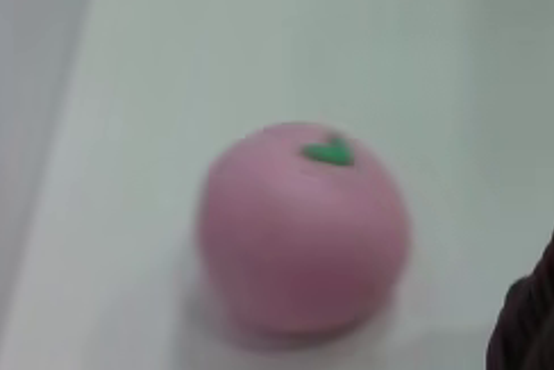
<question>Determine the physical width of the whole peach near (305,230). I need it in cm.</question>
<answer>6.3cm, roughly.</answer>
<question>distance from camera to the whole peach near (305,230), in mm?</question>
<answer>It's 391mm away.</answer>
